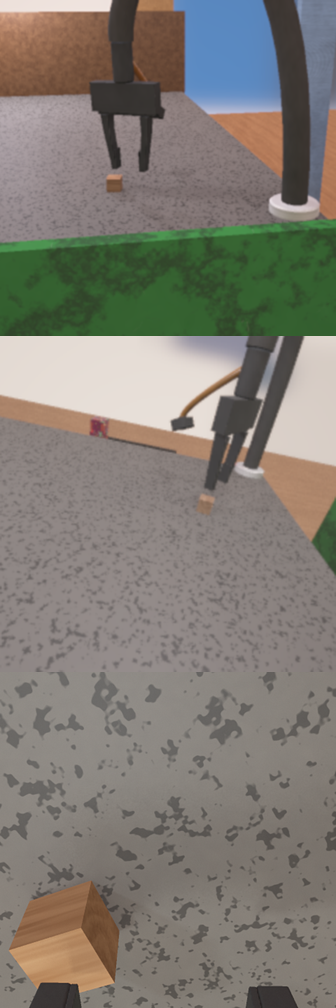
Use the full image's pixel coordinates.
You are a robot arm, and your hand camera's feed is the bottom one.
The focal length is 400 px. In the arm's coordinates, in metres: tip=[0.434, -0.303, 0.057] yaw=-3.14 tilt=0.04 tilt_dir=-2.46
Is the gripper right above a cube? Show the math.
Cube: at (68, 939)
Going straight down, the gripper lands at: (159, 907)
Error right in the image ≈ -0.032 m
Error up in the image ≈ 0.009 m (measured parallel to the ground, though from here the point appears below the landing spot)
Image right, in the arm's axes = (cos(yaw), sin(yaw)) = (cos(-3.14), sin(-3.14)) = (-1.000, -0.002)
Image up, in the arm's axes = (-sin(yaw), cos(yaw)) = (0.002, -1.000)
Move = error right × image right + error up × image up = -0.032 × (-1.000, -0.002) + 0.009 × (0.002, -1.000) = (0.032, -0.009) m
Target = tip + move = (0.434, -0.303) + (0.032, -0.009) = (0.466, -0.312) m
Length of the move = √(0.032² + (-0.009)²) = 0.033 m
Lined up (within 0.02 m)? 0.033 ≥ 0.02, so no
